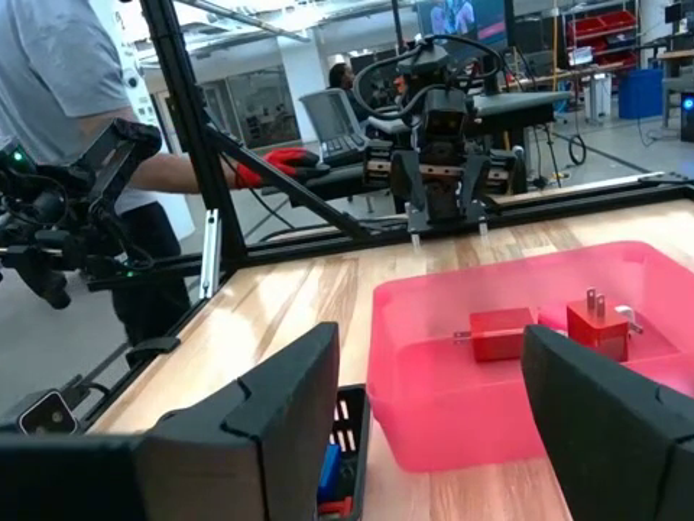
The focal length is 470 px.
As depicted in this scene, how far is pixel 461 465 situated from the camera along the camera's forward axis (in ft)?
1.012

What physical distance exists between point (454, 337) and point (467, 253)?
9.49 inches

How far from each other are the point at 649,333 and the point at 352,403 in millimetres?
276

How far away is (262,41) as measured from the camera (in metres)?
4.993

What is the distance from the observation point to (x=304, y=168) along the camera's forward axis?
3.711ft

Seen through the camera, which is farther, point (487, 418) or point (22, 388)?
point (22, 388)

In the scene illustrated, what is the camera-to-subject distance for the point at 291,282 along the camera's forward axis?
719 mm

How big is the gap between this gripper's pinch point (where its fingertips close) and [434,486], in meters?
0.234

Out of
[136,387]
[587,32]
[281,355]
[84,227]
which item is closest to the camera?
[281,355]

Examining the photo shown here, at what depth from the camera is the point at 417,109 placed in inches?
22.70

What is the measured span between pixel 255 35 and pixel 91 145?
15.316ft

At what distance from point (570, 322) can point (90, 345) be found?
3035 mm

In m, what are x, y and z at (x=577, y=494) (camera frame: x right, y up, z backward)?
(0.040, -0.041, -0.078)

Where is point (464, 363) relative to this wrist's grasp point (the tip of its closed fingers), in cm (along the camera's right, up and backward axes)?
(8.8, -7.5, -31.4)

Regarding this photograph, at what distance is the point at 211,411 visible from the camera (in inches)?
2.62

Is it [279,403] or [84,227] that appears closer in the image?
[279,403]

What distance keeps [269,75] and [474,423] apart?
17.382 ft

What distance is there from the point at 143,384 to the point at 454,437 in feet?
1.187

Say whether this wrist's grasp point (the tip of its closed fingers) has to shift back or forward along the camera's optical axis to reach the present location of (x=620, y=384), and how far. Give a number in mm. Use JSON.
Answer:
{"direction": "back", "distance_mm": 37}

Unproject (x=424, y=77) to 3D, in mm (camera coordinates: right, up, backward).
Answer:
(96, 224, -574)

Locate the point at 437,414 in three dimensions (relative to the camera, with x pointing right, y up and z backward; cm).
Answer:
(5.7, -9.6, -29.1)

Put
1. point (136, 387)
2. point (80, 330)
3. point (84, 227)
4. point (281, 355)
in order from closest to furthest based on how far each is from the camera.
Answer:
1. point (281, 355)
2. point (136, 387)
3. point (84, 227)
4. point (80, 330)

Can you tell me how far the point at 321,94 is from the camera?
128.24 inches

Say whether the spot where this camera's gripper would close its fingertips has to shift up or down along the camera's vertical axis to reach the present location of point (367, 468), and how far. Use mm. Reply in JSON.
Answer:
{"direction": "down", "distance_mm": 126}

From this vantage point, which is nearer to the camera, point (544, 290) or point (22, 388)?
point (544, 290)

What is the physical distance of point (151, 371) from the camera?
54.6 centimetres

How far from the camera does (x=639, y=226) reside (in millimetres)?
633
